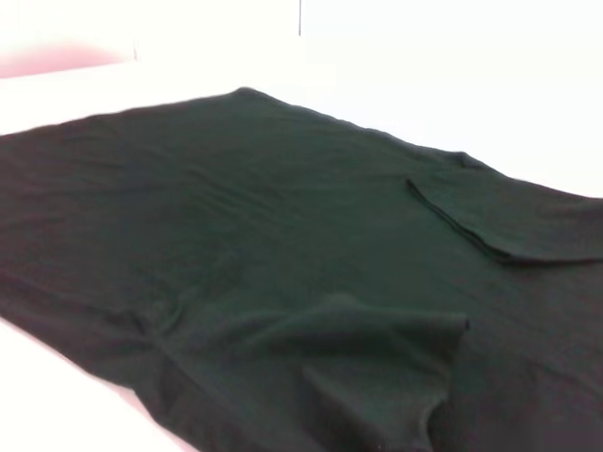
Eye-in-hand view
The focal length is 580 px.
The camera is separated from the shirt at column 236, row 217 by 0.50 m.
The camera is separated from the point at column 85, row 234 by 0.46 m.
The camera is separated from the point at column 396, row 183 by 0.58 m.
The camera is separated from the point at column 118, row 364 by 0.33 m.
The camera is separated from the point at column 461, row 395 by 0.31 m.
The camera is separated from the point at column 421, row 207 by 0.53 m.
